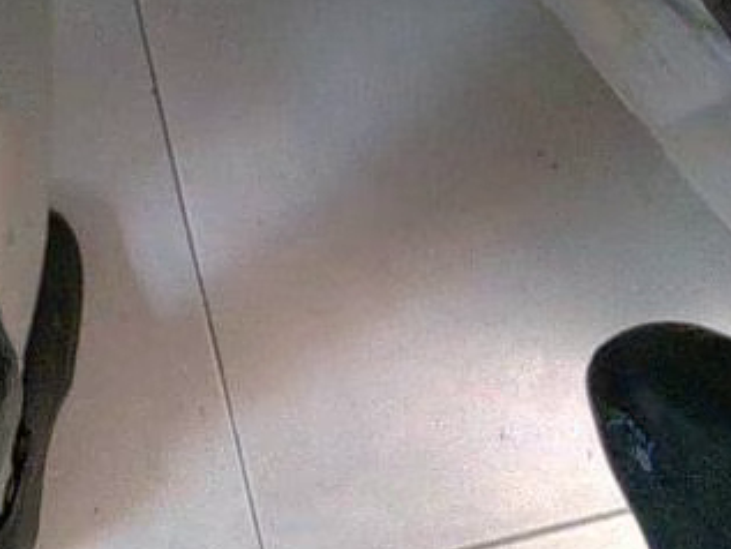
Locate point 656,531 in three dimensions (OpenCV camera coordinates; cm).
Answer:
(2.9, 2.6, 9.8)

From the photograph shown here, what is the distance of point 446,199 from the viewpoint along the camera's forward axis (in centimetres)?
54.9

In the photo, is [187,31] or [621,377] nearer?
[621,377]

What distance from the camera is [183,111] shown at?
543mm

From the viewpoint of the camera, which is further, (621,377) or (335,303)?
(335,303)

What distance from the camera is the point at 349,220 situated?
546mm

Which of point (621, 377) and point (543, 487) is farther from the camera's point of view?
point (543, 487)

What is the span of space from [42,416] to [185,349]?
0.10 m

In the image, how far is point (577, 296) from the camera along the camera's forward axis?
561 millimetres

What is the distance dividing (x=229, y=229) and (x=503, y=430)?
0.649ft

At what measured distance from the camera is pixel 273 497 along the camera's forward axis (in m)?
0.54

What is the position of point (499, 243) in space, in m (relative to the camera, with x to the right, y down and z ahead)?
(0.076, -0.017, 0.553)

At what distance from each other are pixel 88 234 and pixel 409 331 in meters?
0.20

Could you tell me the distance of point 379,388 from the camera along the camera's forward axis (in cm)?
54.6

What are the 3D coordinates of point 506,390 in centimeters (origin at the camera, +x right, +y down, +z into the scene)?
(8.0, 6.8, 55.6)

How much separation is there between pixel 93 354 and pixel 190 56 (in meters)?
0.19

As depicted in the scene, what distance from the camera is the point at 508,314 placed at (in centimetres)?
55.5

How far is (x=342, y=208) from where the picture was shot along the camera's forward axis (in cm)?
54.6

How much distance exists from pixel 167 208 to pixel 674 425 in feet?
1.54

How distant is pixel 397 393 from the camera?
0.55 m

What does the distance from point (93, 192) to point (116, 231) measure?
0.089 feet
